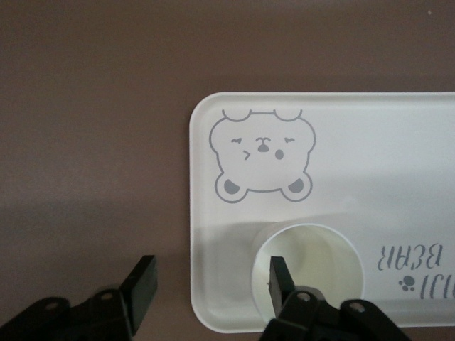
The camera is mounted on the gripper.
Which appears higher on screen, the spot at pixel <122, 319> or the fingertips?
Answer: the fingertips
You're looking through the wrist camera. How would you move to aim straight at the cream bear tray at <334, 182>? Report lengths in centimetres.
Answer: 11.3 centimetres to the right, 4.4 centimetres up
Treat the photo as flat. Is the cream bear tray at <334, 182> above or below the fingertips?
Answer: above
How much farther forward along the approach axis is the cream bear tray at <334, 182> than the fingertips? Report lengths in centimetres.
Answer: approx. 10.9 centimetres
